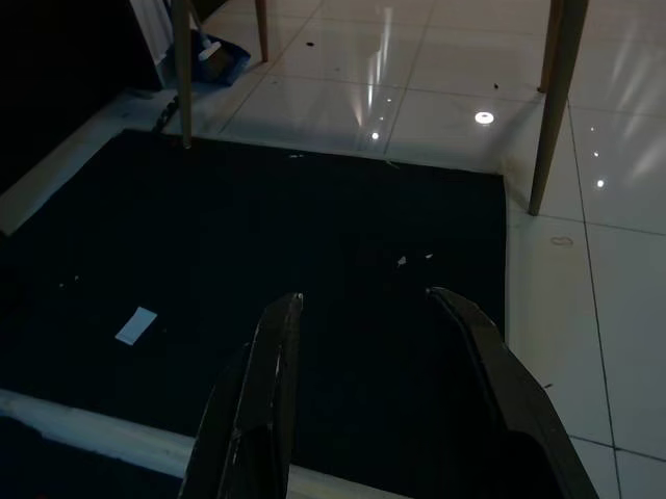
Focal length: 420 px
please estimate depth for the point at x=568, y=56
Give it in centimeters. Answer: I'd say 83.1 cm.
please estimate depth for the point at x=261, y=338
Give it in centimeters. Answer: I'd say 8.8 cm.
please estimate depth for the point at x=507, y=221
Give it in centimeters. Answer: I'd say 106.8 cm.
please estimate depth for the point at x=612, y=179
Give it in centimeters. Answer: I'd say 114.8 cm.
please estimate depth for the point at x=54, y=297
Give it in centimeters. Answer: I'd say 100.4 cm.
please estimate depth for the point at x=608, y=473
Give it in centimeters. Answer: I'd say 70.1 cm.
